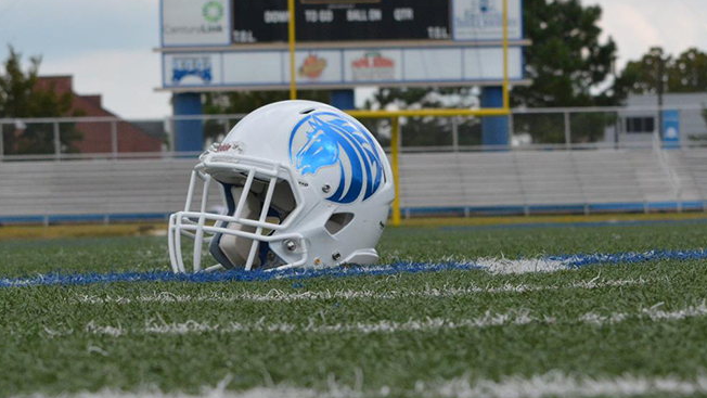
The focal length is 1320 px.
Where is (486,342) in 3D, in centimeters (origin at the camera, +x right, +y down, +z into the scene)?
(34, 37, 340)

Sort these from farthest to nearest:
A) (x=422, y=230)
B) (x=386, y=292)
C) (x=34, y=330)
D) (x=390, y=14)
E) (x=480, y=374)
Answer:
(x=390, y=14) > (x=422, y=230) > (x=386, y=292) > (x=34, y=330) > (x=480, y=374)

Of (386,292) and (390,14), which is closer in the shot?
(386,292)

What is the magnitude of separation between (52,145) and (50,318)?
63.2ft

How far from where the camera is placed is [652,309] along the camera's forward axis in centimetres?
402

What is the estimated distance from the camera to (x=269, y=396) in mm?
2666

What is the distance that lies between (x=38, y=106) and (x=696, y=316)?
30.2m

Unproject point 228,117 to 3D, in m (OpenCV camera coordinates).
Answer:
(-2.05, -1.33, 21.48)

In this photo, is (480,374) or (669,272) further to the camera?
(669,272)

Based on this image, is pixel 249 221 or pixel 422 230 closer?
pixel 249 221

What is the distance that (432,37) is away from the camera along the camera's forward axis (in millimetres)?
20257

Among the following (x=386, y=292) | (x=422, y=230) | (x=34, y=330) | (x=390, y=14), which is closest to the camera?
(x=34, y=330)

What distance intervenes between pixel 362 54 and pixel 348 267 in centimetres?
1449

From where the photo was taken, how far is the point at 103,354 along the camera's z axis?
3.32 metres

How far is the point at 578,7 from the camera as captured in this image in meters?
42.3

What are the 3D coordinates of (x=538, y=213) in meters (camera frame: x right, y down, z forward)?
(3.05, 0.23, 21.94)

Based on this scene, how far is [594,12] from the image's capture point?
1665 inches

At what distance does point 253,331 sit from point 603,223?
13952mm

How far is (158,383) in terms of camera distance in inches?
112

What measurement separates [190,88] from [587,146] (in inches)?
290

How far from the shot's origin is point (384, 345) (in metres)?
3.38

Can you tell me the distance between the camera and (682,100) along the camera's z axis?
54.2m

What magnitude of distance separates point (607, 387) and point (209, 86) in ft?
59.9
